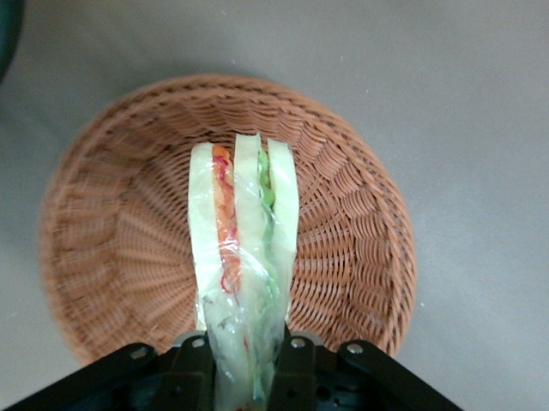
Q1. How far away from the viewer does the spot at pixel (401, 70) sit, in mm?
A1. 264

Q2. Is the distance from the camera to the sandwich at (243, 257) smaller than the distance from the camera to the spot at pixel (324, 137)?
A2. Yep

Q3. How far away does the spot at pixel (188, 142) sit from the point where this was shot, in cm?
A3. 28.4

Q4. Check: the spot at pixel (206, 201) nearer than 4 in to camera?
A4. Nope

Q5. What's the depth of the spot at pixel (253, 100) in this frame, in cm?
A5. 23.1

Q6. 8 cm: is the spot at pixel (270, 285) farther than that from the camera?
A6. Yep

